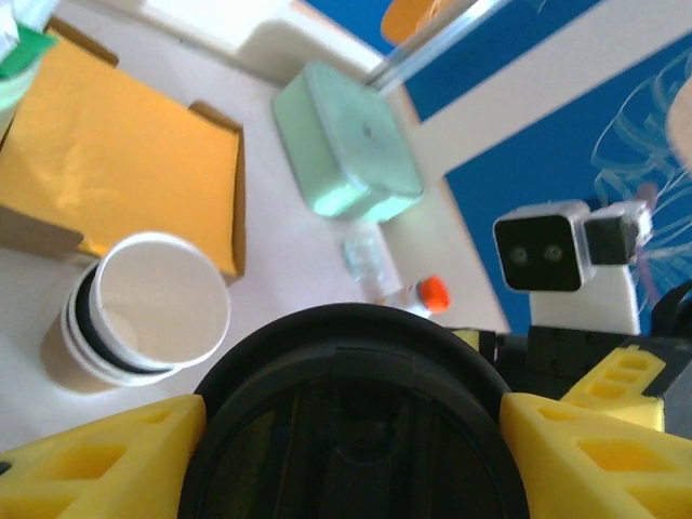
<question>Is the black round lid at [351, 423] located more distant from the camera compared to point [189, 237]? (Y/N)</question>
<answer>N.</answer>
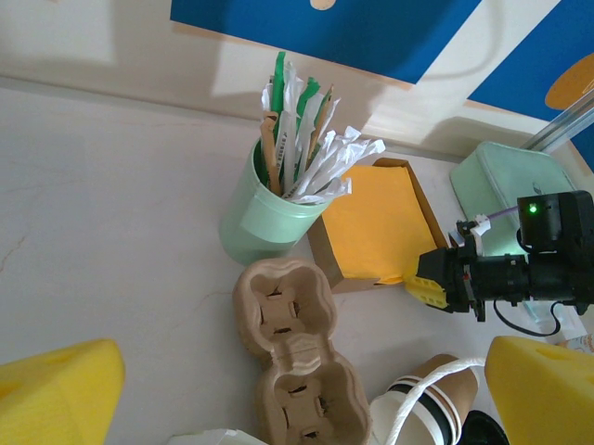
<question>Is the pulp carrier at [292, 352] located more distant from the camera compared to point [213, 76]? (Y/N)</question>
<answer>N.</answer>
